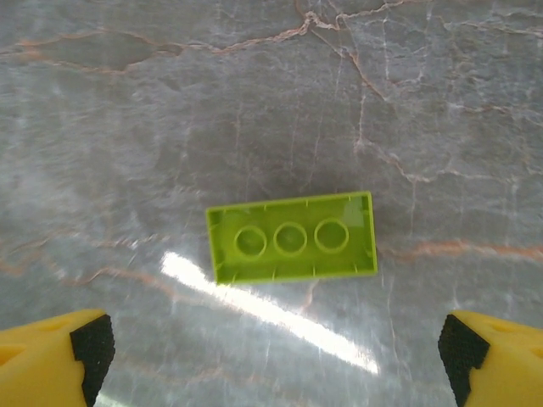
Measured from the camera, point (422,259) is 14 cm away.
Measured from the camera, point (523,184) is 13 cm away.
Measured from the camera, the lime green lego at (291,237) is 13 cm away.
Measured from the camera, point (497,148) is 13 cm away.
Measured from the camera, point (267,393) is 15 cm away.
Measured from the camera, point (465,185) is 13 cm away.
